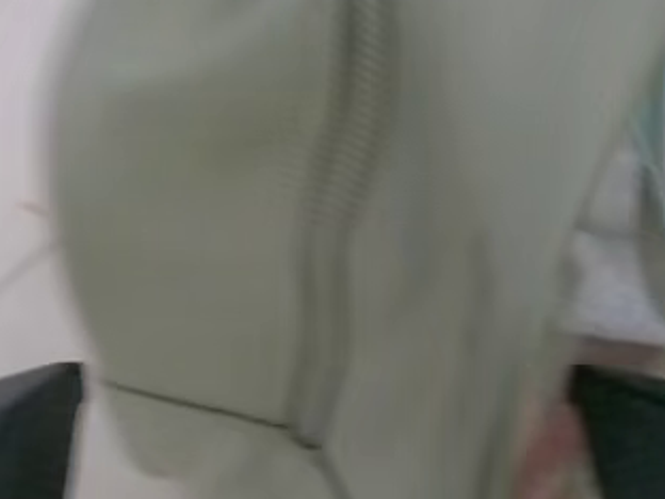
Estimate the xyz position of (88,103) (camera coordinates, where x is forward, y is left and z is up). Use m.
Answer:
(0.109, 0.031, 0.019)

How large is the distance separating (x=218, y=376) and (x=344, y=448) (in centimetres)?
2.2

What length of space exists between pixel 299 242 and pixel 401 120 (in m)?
0.021

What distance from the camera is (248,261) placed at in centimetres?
11.2

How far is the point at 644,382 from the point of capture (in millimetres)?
96

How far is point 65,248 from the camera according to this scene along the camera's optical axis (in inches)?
4.65

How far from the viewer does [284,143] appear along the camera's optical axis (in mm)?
103

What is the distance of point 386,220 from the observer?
10.4 cm

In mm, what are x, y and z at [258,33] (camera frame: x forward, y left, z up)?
(98, 8, 24)

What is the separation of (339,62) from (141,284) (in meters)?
0.043

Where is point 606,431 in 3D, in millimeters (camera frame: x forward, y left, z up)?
(98, -31, -21)

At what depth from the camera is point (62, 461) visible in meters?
0.098

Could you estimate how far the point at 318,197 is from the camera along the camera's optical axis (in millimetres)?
105

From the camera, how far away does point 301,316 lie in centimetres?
11.5

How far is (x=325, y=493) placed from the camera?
0.451 ft
